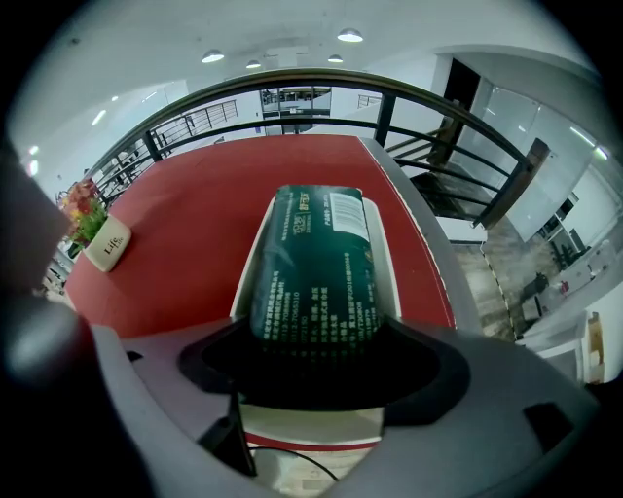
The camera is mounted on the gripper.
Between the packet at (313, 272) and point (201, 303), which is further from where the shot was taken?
Point (201, 303)
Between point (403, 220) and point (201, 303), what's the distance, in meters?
0.338 m
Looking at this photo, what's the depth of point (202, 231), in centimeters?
22.3 cm
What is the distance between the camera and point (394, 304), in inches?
4.5 in
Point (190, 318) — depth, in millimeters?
142 mm
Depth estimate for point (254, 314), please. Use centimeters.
8.9 cm
